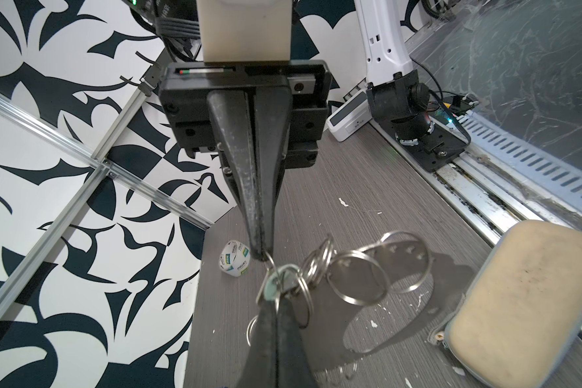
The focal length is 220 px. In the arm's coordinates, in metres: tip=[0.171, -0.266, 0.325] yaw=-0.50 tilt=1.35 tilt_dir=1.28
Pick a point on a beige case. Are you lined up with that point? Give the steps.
Beige case: pixel (510, 333)
Spot straight below the gripper: (459, 385)
Offset right in the picture ≈ 0.073 m
Offset up in the picture ≈ 0.029 m
Picture right, in the arm's axes = (cos(yaw), sin(yaw)) = (cos(-0.50), sin(-0.50)) = (0.878, -0.479)
Picture up, in the arm's axes = (-sin(yaw), cos(yaw)) = (0.479, 0.878)
Move = offset right × picture right + offset up × picture up = 0.073 × (0.878, -0.479) + 0.029 × (0.479, 0.878) = (0.078, -0.010) m
New position = tip + move = (0.171, -0.266) + (0.078, -0.010) = (0.249, -0.276) m
Length of the move = √(0.078² + (-0.010)²) = 0.079 m
Lined up (within 0.02 m)? 0.079 ≥ 0.02, so no
